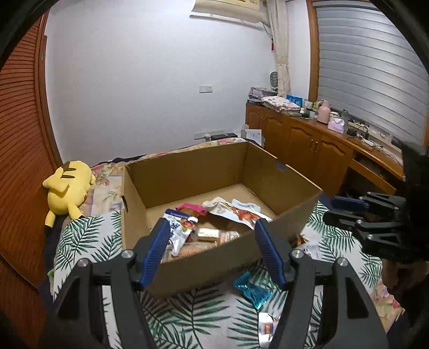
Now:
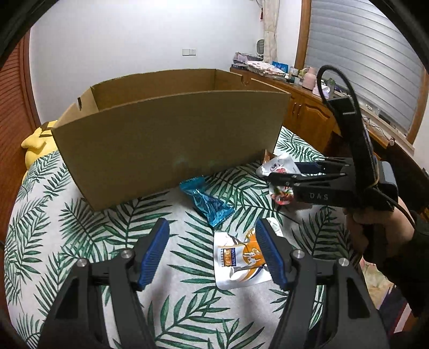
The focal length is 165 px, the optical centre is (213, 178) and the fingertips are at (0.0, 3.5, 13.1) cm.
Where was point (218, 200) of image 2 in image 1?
[260, 288]
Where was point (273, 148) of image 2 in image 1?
[302, 230]
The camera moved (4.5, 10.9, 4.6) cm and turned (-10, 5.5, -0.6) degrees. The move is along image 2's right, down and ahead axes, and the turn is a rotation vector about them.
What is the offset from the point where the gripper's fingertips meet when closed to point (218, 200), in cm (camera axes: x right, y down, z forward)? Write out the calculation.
Same point in image 1: (260, 288)
Lens distortion: too large to triangulate
Depth by eye ≈ 19.6 cm
Right of the camera = (x - centre x) * depth / focal length = (218 - 213) * 19.6 / 165 = 0.6 cm
Down from the camera = (y - centre y) * depth / focal length = (200 - 178) * 19.6 / 165 = 2.6 cm
From the fingertips = (right, down, depth) - fingertips = (0.6, 2.6, 19.6) - (0.0, 3.5, 13.1) = (0.6, -0.9, 6.5) cm
Between the fingers? no
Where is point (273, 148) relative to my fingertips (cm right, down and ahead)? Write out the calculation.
Same point in image 1: (302, 230)
Lens distortion: too large to triangulate
Depth by eye ≈ 27.8 cm
Right of the camera ≈ 10.8 cm
Down from the camera ≈ -5.4 cm
From the fingertips = (right, down, depth) - fingertips = (10.8, -5.4, 27.8) - (0.0, 3.5, 13.1) = (10.8, -8.9, 14.7) cm
Between the fingers? no
